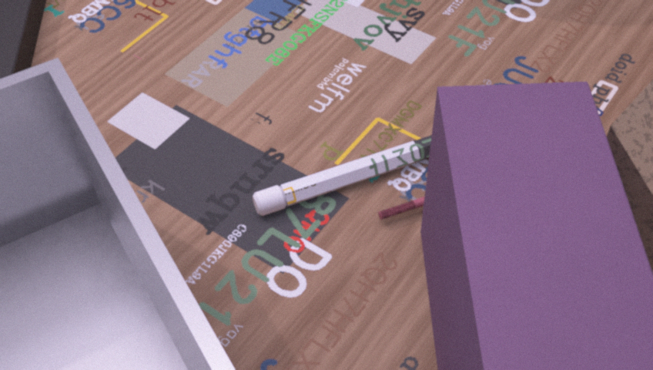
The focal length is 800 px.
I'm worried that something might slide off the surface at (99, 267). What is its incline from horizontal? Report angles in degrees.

0

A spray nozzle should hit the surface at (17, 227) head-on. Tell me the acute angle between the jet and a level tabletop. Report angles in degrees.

0

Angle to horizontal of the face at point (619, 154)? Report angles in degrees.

90

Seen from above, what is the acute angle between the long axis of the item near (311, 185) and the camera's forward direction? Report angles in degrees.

69

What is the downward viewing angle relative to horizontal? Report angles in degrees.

51

